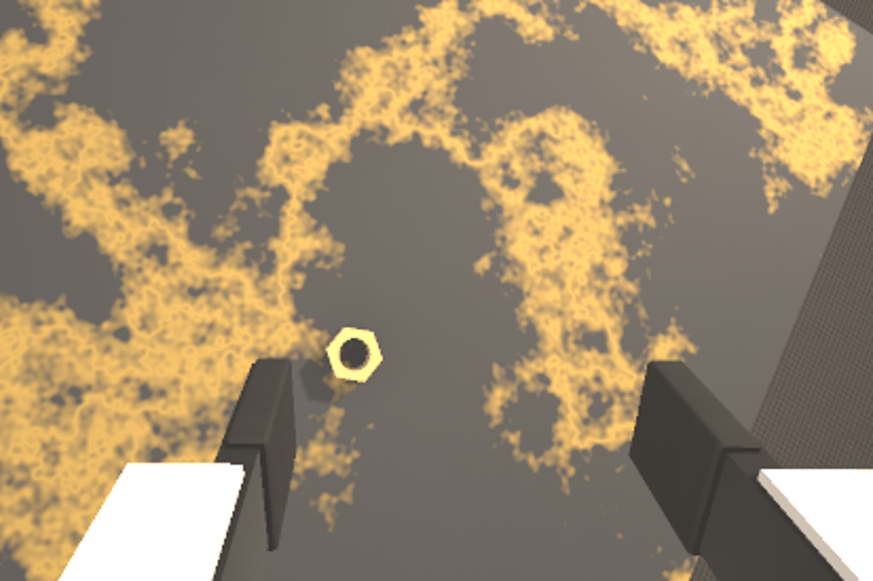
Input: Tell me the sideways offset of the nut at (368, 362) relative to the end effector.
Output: left: 22 mm
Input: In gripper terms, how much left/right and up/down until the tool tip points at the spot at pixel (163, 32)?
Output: left: 171 mm, up: 71 mm
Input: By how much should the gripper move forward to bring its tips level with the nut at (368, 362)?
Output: 209 mm
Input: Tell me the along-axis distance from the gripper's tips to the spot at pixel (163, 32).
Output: 322 mm
